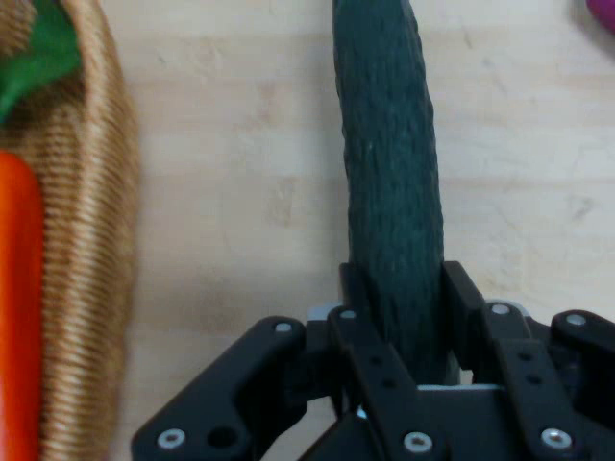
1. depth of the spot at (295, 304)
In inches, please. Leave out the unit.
9.7
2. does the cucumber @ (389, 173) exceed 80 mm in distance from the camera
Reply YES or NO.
YES
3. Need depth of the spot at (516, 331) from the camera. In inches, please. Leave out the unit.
5.4
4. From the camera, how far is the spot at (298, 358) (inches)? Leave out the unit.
5.6
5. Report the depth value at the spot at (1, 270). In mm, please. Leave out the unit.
234
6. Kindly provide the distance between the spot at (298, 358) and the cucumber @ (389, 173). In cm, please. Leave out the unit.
7.6
